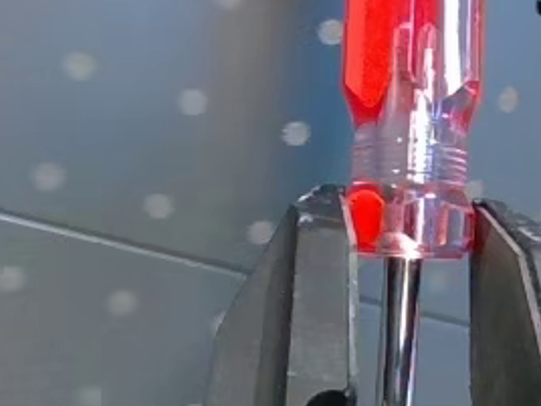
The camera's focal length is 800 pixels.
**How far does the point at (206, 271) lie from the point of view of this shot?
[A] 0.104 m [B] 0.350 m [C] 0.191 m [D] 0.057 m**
C

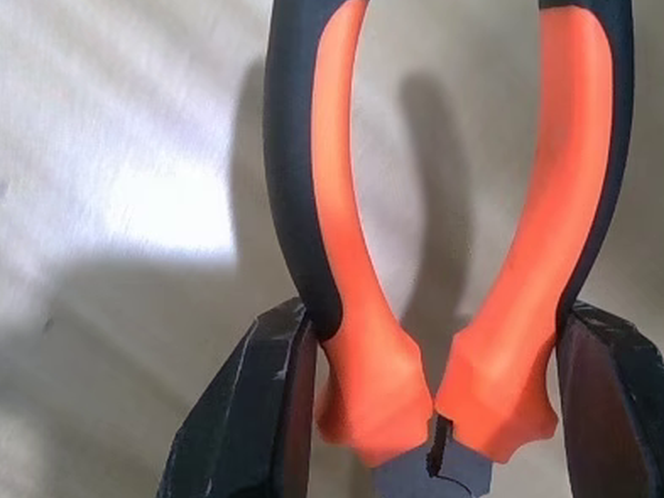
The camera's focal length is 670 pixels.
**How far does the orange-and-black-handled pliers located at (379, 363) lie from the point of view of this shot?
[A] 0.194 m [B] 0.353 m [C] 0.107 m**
C

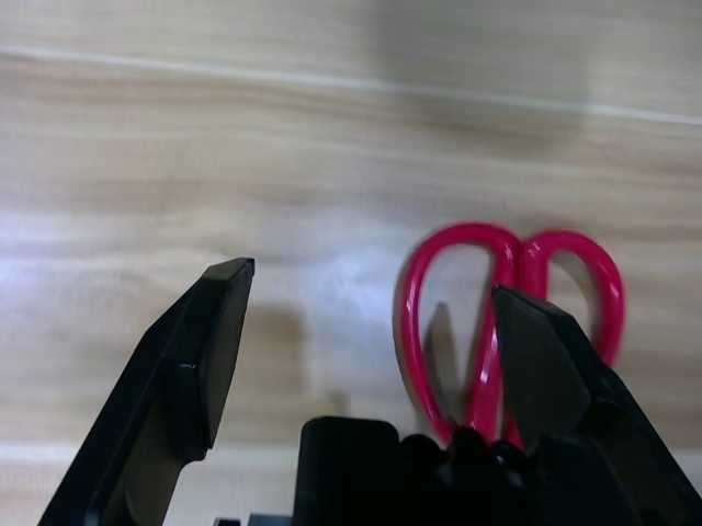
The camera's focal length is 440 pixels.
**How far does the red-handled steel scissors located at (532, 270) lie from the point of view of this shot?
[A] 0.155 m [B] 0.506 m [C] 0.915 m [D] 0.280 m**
A

